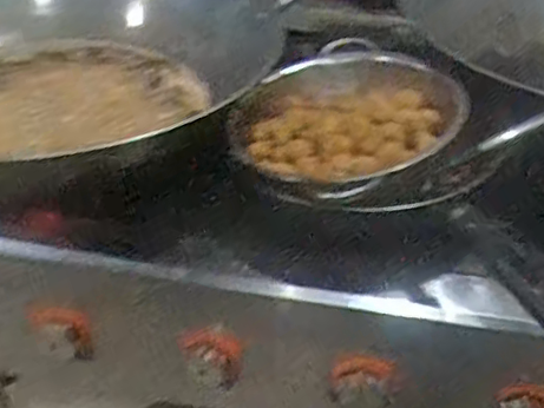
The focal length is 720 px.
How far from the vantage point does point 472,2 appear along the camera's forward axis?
3.967ft

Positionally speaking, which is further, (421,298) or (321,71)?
(321,71)

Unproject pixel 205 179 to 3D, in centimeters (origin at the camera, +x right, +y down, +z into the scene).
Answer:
(-7.1, -2.6, 78.0)

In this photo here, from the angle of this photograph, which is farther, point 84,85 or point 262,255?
point 84,85

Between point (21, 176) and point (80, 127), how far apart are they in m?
0.091

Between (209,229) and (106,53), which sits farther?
(106,53)

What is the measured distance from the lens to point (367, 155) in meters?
0.768

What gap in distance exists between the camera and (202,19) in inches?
39.05

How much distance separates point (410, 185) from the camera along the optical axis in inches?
31.35

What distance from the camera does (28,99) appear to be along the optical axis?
910mm

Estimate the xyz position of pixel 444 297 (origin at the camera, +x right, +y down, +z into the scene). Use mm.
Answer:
(177, 96, 733)

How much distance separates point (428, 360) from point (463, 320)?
0.222 feet

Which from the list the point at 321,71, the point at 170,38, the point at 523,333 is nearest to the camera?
the point at 523,333

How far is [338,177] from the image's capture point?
2.403 feet

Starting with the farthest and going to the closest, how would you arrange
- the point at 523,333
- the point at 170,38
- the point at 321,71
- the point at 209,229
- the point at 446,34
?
1. the point at 446,34
2. the point at 170,38
3. the point at 321,71
4. the point at 209,229
5. the point at 523,333

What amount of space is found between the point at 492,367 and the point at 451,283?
10.3 centimetres

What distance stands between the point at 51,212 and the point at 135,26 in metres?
0.285

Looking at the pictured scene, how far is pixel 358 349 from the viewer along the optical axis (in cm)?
79.8

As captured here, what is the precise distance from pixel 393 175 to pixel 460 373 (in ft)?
0.741

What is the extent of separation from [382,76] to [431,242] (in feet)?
0.782

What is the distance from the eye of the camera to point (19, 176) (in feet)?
2.645

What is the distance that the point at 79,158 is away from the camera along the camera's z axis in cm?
80.3

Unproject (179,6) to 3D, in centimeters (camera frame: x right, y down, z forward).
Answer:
(-12.5, -26.8, 98.8)
